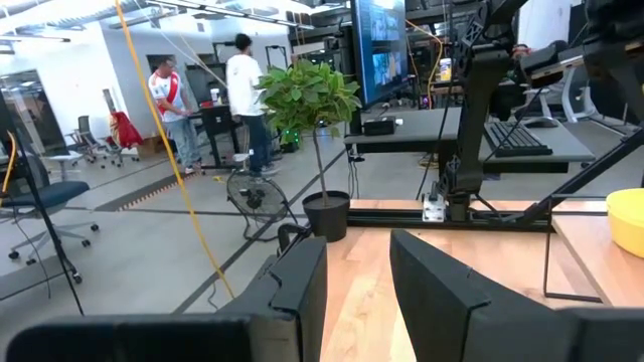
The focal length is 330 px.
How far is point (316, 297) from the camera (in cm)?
8.1
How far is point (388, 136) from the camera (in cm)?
120.4
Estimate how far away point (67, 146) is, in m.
5.173
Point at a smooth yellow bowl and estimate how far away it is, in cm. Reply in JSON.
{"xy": [625, 201], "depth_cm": 39.0}
